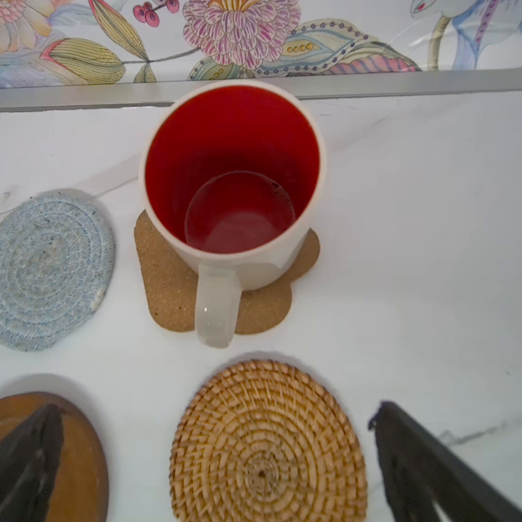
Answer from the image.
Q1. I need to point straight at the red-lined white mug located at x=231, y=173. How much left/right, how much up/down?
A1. Right: 0.008 metres; up: 0.031 metres

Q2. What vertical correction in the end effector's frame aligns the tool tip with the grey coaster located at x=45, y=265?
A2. Down: 0.026 metres

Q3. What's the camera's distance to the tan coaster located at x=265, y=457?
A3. Roughly 0.174 metres

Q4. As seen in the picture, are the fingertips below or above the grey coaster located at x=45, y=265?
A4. Below

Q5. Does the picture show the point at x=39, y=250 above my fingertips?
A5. Yes

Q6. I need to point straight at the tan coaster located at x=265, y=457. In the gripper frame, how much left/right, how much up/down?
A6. Right: 0.026 metres; down: 0.088 metres

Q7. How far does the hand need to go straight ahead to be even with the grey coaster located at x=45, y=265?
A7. Roughly 0.131 metres

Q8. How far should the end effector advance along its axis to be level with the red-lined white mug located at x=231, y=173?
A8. Roughly 0.151 metres

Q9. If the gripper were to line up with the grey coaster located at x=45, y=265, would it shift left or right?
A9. Left

